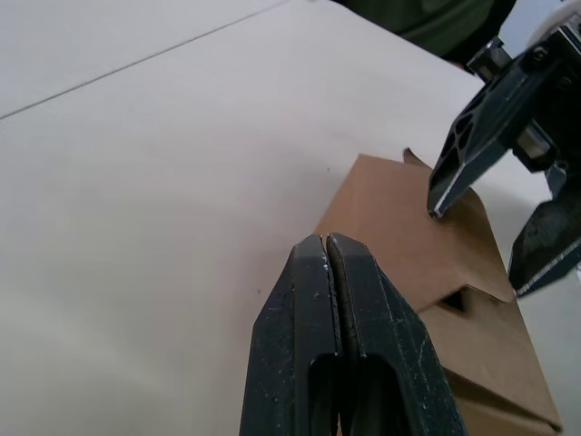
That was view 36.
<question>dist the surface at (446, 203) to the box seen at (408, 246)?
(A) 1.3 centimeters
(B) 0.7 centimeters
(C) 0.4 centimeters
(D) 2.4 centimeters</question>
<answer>D</answer>
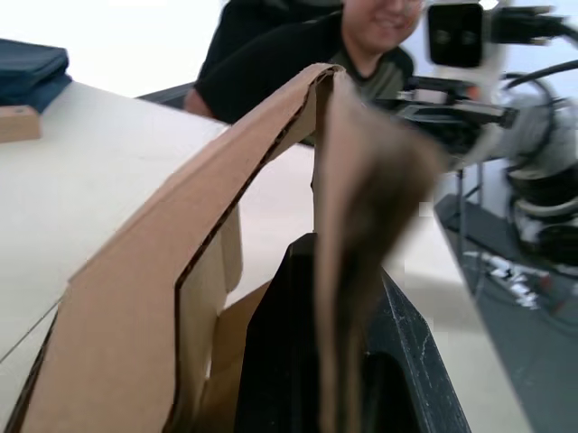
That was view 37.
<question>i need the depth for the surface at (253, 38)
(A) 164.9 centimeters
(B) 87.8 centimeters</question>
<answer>B</answer>
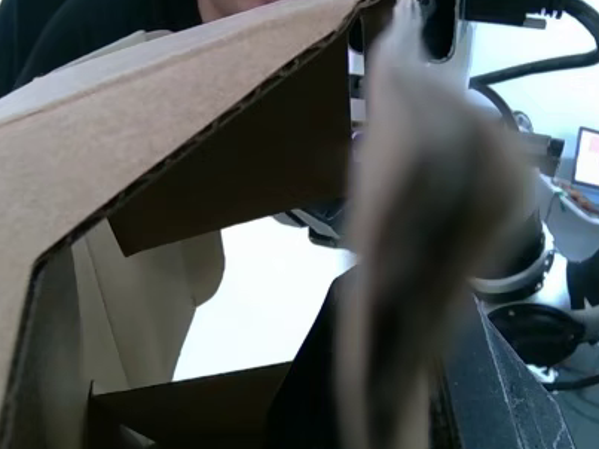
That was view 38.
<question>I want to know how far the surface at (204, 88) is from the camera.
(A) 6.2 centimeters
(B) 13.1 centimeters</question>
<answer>A</answer>
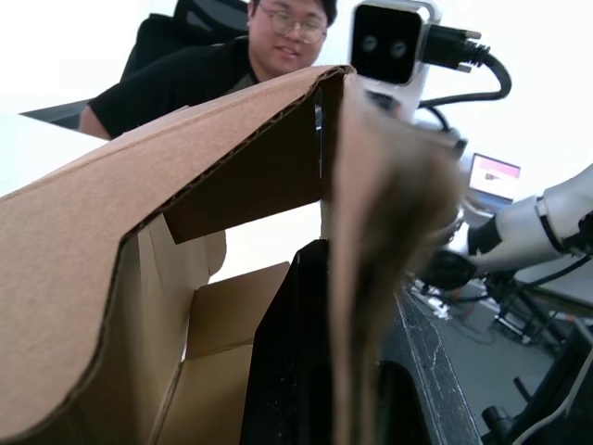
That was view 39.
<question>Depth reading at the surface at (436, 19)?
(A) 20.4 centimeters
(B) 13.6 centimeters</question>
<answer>A</answer>
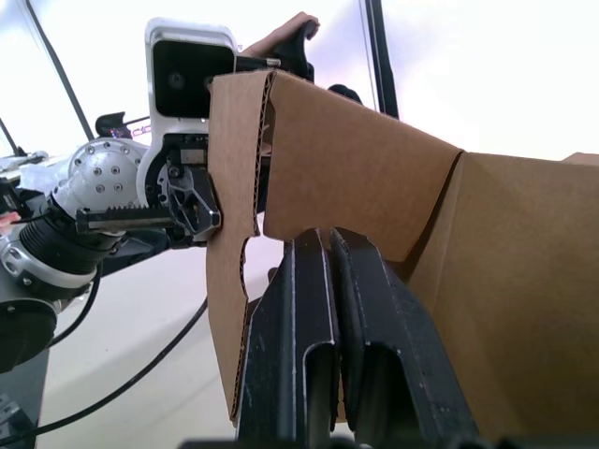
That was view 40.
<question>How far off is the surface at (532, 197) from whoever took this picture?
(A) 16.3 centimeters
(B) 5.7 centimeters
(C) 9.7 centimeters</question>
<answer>C</answer>
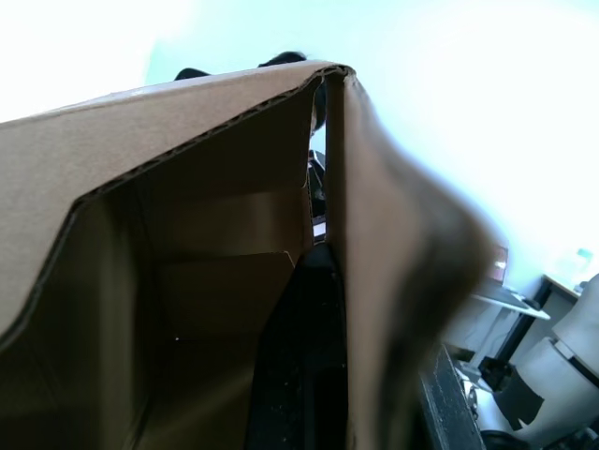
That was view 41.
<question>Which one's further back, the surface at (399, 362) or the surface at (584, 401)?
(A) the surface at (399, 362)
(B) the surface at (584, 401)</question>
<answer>B</answer>
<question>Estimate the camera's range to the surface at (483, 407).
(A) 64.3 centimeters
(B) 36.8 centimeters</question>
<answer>B</answer>
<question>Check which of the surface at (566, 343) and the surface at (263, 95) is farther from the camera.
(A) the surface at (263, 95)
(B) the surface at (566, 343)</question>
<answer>B</answer>
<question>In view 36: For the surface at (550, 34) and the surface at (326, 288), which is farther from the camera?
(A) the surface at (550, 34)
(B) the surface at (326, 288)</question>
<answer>A</answer>
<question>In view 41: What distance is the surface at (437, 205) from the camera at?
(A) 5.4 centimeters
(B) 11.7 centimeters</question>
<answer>A</answer>
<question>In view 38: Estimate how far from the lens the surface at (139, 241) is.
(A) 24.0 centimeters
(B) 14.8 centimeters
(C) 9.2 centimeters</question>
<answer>B</answer>
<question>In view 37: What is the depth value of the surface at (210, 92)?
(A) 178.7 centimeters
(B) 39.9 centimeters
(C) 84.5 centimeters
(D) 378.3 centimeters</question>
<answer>C</answer>
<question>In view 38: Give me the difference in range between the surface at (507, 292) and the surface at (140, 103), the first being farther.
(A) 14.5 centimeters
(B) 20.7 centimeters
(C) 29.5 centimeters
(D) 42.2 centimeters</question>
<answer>C</answer>
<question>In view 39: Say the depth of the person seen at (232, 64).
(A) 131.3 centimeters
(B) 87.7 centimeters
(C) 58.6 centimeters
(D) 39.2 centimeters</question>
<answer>B</answer>
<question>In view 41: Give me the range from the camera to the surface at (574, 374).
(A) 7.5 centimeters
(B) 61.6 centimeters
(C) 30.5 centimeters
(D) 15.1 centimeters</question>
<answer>C</answer>
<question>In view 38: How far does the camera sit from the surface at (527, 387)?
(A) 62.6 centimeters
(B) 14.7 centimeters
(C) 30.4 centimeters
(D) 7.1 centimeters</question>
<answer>D</answer>
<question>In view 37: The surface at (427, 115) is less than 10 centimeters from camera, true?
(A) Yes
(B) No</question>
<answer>B</answer>
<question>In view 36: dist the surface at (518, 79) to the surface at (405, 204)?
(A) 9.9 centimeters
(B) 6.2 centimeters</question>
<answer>B</answer>
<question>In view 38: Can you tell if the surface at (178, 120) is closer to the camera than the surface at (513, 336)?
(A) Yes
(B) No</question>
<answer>A</answer>
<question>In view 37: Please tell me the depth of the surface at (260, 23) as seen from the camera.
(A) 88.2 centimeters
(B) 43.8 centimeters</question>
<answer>A</answer>
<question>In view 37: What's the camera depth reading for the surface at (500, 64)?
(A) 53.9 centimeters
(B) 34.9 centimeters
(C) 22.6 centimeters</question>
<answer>C</answer>
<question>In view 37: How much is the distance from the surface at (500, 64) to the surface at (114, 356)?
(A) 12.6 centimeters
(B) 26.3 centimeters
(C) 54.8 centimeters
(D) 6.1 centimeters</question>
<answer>B</answer>
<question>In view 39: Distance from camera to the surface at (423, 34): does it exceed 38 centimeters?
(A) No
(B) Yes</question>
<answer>A</answer>
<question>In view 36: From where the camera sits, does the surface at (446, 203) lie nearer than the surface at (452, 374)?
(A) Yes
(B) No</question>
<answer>B</answer>
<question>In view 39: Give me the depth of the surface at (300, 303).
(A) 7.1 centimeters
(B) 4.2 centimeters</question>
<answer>A</answer>
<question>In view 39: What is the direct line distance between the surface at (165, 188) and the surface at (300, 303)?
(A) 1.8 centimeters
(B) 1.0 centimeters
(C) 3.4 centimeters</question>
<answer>C</answer>
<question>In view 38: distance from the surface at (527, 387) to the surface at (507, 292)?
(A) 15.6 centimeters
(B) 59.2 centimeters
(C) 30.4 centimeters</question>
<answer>C</answer>
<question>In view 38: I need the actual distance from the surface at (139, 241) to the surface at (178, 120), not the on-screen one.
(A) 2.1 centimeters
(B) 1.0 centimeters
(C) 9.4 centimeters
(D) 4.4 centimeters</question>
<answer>C</answer>
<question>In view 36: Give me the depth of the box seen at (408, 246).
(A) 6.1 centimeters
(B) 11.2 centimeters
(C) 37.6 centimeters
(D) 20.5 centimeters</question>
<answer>B</answer>
